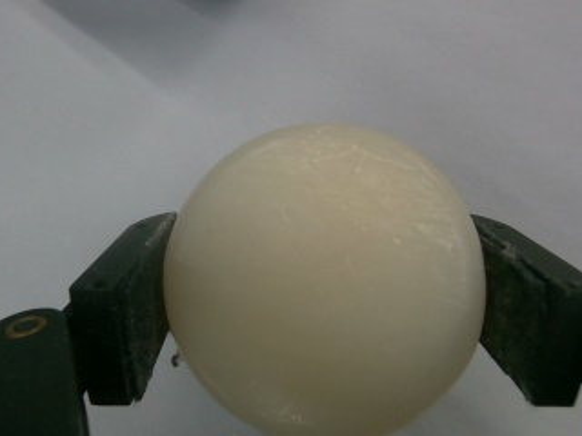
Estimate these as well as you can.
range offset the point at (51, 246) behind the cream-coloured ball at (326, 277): 6.6 centimetres
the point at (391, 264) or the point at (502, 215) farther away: the point at (502, 215)
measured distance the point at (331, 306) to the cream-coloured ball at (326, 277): 0.6 centimetres
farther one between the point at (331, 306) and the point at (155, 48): the point at (155, 48)
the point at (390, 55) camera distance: 15.0 centimetres
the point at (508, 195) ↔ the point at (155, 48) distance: 14.4 centimetres
